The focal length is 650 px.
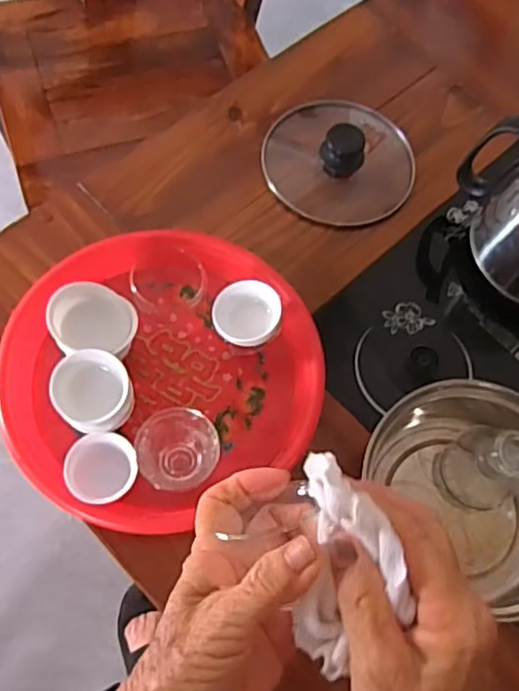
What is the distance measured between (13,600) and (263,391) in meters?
0.831

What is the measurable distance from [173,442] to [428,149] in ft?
1.331

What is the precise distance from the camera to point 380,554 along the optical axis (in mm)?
268

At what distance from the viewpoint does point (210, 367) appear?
0.560 meters

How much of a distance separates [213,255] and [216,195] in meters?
0.099

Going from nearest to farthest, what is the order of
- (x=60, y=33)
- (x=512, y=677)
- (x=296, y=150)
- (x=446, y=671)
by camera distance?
(x=446, y=671), (x=512, y=677), (x=296, y=150), (x=60, y=33)

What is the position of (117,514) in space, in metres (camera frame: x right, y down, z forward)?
(-0.105, 0.125, 0.482)

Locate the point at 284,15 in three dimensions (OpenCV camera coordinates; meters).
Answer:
(0.068, -0.892, 1.783)

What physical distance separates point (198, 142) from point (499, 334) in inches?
13.78

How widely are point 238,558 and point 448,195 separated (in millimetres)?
464

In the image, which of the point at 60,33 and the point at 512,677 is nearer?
the point at 512,677

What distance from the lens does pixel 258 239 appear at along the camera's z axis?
0.620 metres

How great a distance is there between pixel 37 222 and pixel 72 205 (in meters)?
0.036

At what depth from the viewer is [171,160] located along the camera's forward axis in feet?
2.137

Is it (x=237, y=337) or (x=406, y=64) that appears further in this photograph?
(x=406, y=64)

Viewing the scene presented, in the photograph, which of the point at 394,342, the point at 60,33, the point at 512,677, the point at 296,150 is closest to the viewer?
the point at 512,677

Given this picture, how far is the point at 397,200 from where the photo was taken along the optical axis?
2.126 feet

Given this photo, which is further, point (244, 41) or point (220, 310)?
point (244, 41)

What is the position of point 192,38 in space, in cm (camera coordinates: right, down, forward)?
(-11.8, -54.6, 117.6)

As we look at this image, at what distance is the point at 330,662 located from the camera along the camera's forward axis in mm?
275

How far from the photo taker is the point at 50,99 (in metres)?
1.089

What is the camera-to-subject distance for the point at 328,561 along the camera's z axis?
284 millimetres

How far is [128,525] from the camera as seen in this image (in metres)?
0.482
